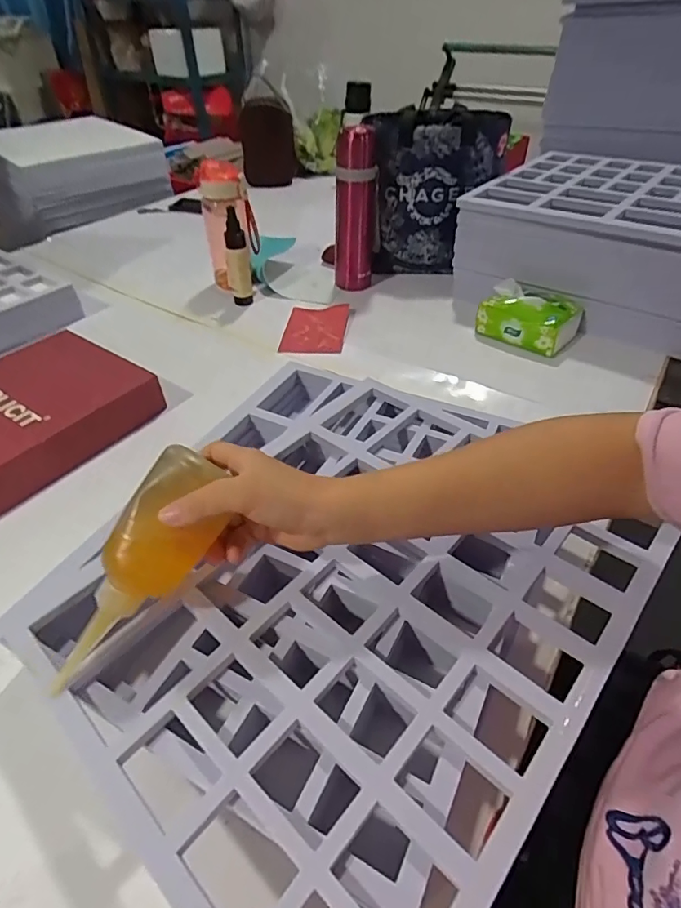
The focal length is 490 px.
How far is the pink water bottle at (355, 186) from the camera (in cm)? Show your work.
Edge pixels: (357, 82), (353, 291)
Real size ≈ 34.2 cm
Size in pixels = √((357 - 353)² + (291 - 82)²) = 209 px
Depth = focal length · real size / size in pixels = 490 · 34.2 / 209 = 80.2 cm
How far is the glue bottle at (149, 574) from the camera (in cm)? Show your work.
Edge pixels: (211, 462), (56, 694)
Real size ≈ 18.9 cm
Size in pixels = √((211 - 56)² + (694 - 462)²) = 279 px
Depth = focal length · real size / size in pixels = 490 · 18.9 / 279 = 33.2 cm
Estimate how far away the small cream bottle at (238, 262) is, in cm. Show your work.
Edge pixels: (232, 206), (242, 306)
Real size ≈ 16.7 cm
Size in pixels = √((242 - 232)² + (306 - 206)²) = 100 px
Depth = focal length · real size / size in pixels = 490 · 16.7 / 100 = 81.8 cm
